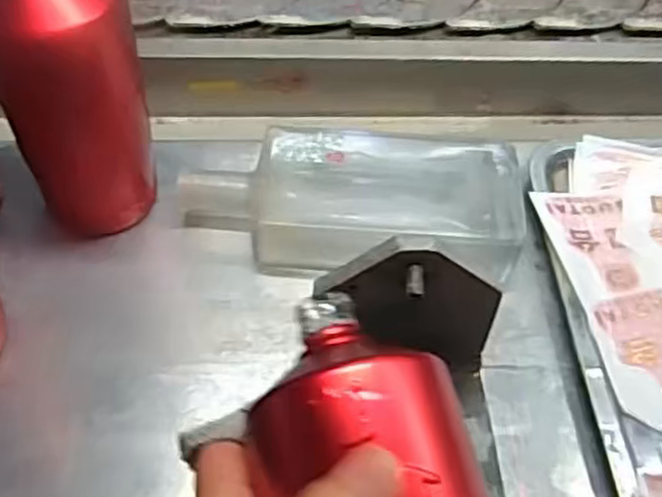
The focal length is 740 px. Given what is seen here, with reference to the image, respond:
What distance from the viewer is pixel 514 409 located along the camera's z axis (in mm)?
457

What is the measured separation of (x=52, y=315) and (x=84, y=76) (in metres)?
0.157

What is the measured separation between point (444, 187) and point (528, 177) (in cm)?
7.9

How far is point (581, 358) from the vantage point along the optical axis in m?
0.454

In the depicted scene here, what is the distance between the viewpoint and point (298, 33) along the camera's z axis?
60.1 cm

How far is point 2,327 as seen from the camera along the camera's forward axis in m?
0.464

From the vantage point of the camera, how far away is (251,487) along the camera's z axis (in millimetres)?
285

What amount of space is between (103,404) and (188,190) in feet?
0.468

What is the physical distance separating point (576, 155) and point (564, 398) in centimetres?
19.0

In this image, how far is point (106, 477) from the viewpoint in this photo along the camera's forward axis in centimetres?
42.4

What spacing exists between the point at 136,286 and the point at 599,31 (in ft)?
1.407

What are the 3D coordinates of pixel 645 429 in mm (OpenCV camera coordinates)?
(182, 101, 441)

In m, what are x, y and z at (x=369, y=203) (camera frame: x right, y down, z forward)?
(0.025, -0.032, 0.477)

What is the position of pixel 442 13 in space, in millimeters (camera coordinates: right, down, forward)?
(95, -203, 605)

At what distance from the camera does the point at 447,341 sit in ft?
1.450

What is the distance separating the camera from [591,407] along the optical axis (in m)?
0.441

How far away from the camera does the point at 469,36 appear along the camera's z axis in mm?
596

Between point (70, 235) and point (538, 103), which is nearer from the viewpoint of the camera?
point (70, 235)

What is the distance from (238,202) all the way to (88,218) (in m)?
0.100
